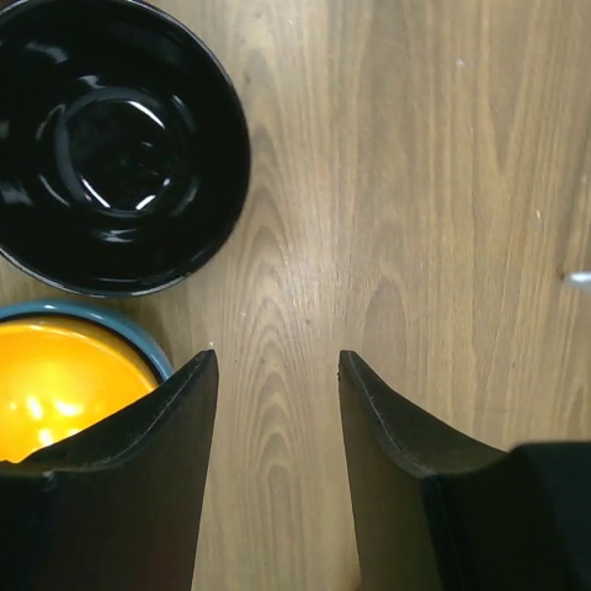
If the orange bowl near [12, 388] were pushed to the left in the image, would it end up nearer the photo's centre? No.
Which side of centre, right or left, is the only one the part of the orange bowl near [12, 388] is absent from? Right.
